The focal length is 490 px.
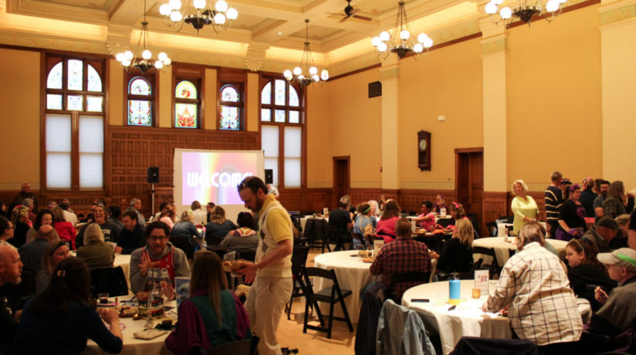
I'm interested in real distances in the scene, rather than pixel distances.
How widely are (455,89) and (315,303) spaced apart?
8.69m

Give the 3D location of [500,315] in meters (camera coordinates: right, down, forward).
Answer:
(1.30, 0.98, 3.47)

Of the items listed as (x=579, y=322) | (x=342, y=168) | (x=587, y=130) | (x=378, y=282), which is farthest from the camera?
(x=342, y=168)

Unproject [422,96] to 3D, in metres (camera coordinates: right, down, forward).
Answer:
(2.91, -2.26, 13.55)

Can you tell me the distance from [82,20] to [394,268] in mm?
12250

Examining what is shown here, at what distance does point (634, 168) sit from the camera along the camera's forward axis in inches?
344

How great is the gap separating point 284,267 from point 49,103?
12.8 m

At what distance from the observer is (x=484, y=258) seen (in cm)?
735

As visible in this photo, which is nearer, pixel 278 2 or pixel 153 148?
pixel 278 2

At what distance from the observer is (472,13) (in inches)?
470

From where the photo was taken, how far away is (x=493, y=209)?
1130 cm

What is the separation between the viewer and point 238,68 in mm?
15953

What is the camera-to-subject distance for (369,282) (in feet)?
17.8

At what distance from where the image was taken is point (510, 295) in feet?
10.8

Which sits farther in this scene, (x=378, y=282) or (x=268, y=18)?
(x=268, y=18)

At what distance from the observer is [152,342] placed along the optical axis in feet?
9.27

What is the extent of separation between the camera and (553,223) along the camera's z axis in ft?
25.2

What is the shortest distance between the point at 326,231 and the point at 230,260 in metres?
5.47

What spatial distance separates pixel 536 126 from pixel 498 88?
1.25 meters

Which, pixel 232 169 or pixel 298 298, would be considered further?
pixel 232 169

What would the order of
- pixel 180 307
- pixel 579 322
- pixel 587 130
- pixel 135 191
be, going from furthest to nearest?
1. pixel 135 191
2. pixel 587 130
3. pixel 579 322
4. pixel 180 307

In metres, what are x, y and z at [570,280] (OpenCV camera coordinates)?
(2.06, 0.84, 3.97)

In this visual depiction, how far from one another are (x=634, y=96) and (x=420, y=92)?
18.6ft
